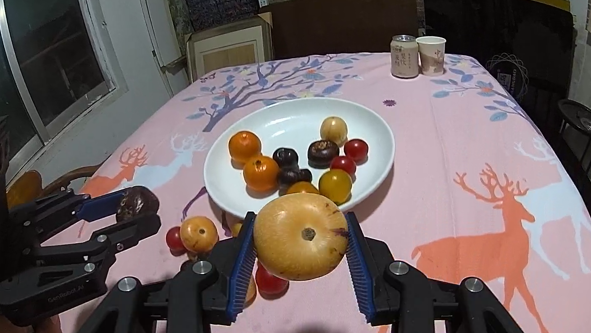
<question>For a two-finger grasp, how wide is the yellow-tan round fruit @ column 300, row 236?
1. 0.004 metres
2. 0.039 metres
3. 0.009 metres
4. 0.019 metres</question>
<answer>2.</answer>
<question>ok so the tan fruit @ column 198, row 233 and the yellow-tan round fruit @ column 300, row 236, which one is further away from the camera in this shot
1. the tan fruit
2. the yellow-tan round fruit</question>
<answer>1.</answer>
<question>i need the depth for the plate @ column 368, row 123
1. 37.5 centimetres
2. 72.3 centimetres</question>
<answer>1.</answer>
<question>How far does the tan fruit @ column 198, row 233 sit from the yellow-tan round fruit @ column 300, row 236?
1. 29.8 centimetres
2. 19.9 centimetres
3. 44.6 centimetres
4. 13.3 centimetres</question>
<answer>2.</answer>
